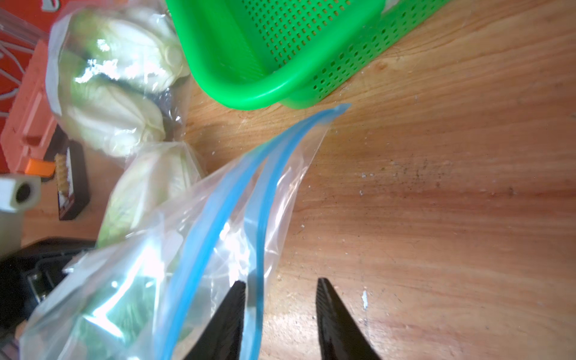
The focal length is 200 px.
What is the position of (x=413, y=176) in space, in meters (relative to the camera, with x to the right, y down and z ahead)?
(0.106, 0.001, 0.162)

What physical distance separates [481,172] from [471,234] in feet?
0.136

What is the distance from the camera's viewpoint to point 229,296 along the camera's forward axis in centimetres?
8.1

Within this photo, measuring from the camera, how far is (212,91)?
137mm

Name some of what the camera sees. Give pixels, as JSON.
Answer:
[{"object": "zip", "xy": [259, 249]}]

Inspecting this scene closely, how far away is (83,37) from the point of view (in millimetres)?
248

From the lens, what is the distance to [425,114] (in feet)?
0.538

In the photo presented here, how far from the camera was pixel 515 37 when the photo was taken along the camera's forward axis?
0.478 ft

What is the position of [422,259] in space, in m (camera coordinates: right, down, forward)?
(0.106, 0.059, 0.152)

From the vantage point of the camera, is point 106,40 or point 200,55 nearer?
point 200,55

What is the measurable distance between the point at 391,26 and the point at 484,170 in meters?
0.117

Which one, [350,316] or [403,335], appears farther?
[403,335]

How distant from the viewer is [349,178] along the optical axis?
184 mm

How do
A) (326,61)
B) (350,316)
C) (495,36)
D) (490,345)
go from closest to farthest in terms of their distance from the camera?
(350,316), (326,61), (490,345), (495,36)

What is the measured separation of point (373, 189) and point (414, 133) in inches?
2.11

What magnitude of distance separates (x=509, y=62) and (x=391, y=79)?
7.5 centimetres

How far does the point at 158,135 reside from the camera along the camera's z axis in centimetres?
26.3

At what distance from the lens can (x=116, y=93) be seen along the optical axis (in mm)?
250
